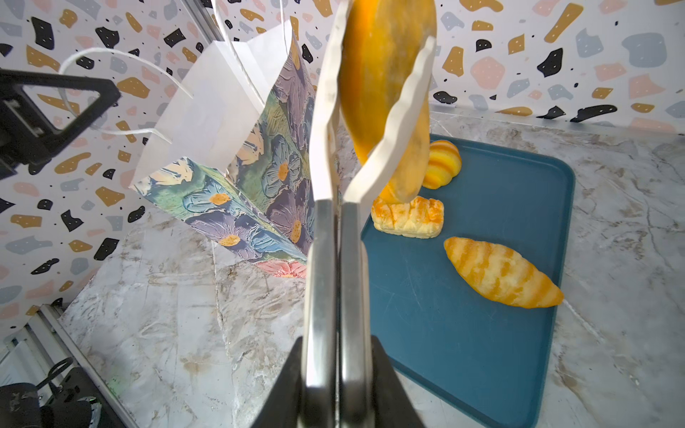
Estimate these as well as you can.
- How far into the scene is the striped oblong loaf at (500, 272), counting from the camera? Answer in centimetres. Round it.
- Approx. 30 cm
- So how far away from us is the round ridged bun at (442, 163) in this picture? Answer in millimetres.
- Approx. 398 mm
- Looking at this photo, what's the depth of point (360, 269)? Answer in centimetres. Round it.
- Approx. 7 cm
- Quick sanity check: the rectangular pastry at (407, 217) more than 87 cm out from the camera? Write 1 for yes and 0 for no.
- 0
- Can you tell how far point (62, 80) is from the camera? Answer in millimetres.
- Approx. 205 mm
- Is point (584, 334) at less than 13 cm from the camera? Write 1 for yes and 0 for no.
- 0
